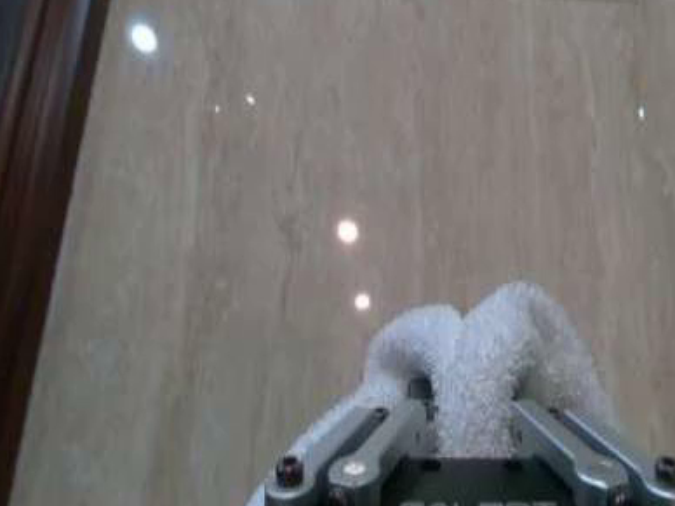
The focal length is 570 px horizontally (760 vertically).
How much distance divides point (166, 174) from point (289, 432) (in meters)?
0.17

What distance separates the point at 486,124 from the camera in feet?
1.39

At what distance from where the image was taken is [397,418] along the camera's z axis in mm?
167

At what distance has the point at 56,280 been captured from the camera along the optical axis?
41.6cm

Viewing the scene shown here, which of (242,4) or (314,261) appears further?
(242,4)

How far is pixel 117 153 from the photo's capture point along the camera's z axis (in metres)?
0.44

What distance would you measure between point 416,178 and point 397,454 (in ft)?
0.89

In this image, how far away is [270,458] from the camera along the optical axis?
37.1cm

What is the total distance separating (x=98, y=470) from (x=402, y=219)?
0.741ft

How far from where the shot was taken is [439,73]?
437 millimetres

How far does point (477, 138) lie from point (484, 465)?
0.30m

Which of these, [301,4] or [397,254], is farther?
[301,4]

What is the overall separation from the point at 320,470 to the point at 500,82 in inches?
13.63

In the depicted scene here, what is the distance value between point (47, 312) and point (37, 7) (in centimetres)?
17.6

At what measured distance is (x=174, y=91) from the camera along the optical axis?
0.45m

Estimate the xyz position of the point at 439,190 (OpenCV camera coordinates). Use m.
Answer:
(0.076, -0.035, 0.410)

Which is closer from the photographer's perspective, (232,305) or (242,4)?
(232,305)

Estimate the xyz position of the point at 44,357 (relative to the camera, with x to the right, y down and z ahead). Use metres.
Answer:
(-0.185, 0.049, 0.402)

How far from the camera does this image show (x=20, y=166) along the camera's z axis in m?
0.42

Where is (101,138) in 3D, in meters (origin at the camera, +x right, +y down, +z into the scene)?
(-0.169, -0.064, 0.445)

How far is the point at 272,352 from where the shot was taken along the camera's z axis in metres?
0.39
